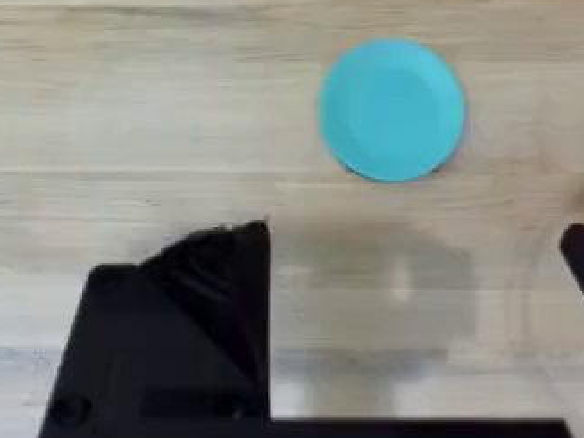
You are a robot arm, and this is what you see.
More than 300 mm between the camera and the spot at pixel (581,117)? Reply YES or NO.
YES
Camera distance of the spot at pixel (481,161)? Answer in millimetres. A rough figure will do.
Approx. 520 mm
Find the distance between the spot at pixel (386,349) and the camera. Answer in millimetres. A rough figure will do.
Approx. 508 mm
Camera distance of the spot at pixel (486,360)? Answer in millimetres. A rough figure will do.
Approx. 509 mm
Say the depth of the spot at pixel (302,244). Answer in millimetres. A rough figure will do.
Approx. 512 mm
Say the depth of the spot at pixel (552,167). Answer in millimetres. A rough figure will do.
Approx. 521 mm
